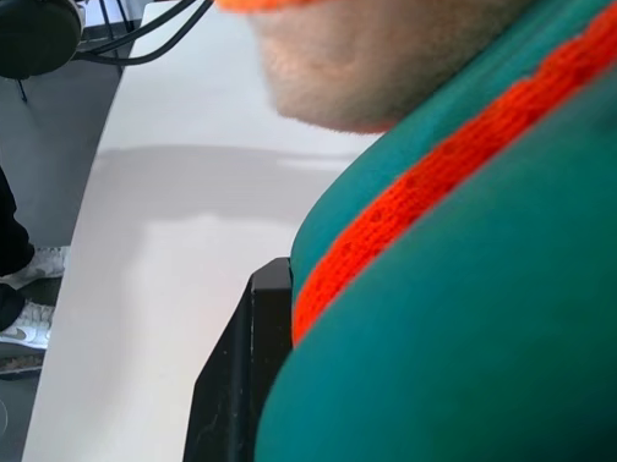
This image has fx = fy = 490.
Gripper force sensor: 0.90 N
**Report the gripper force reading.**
The gripper force sensor reads 0.90 N.

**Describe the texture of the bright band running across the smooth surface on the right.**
It has a bumpy, knitted-looking texture.

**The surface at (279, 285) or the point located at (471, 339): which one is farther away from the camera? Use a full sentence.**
When the surface at (279, 285) and the point located at (471, 339) are compared by camera distance, the farther is the surface at (279, 285).

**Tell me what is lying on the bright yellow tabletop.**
The tabletop is white, not yellow.

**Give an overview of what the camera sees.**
A large teal form with an orange-red band fills the right side, close to the camera, with a blurry beige fuzzy object above it. Behind them is a white tabletop with a soft shadow on it. At the left edge, a grey floor and someone's feet in light sneakers are visible.

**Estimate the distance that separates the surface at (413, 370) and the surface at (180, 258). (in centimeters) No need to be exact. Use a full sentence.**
A straight line from the surface at (413, 370) to the surface at (180, 258) would be 29 cm long.

